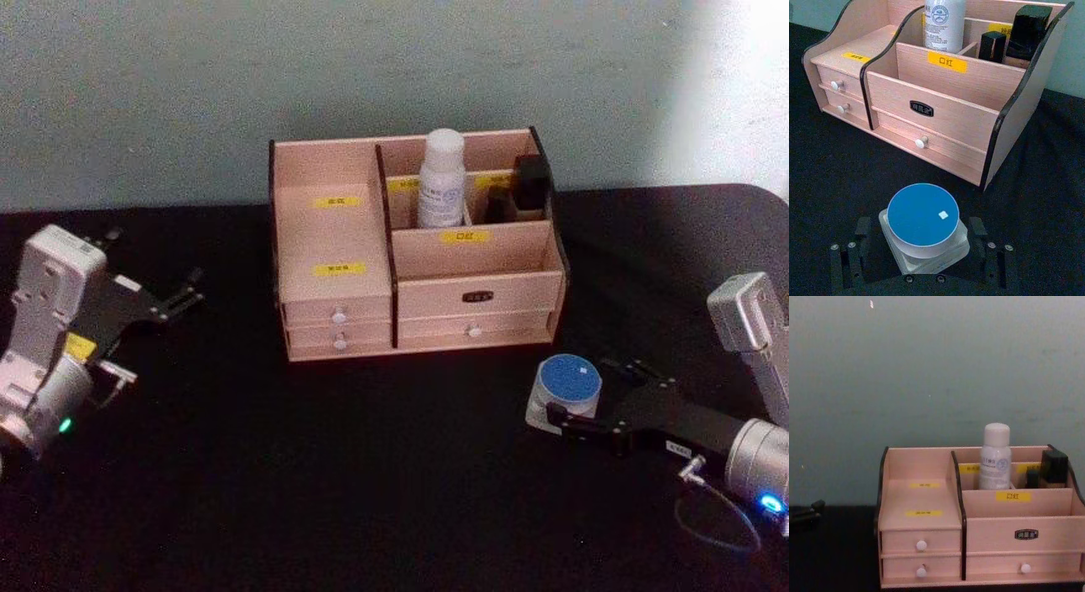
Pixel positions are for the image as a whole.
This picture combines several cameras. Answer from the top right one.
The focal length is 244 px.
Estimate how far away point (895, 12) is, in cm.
40.8
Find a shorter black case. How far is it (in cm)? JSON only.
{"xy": [994, 46], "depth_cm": 25.2}
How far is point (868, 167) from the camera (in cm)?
29.4
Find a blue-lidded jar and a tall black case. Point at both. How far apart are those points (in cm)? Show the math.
Blue-lidded jar: at (923, 215), depth ≈ 17.8 cm
Tall black case: at (1028, 34), depth ≈ 22.7 cm
Offset across the image ≈ 18.6 cm
Depth offset = 22.7 - 17.8 = 4.9 cm
Straight-line distance = √(offset across the image² + depth offset²) = √(18.6² + 4.9²) = 19.2 cm
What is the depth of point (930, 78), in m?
0.30
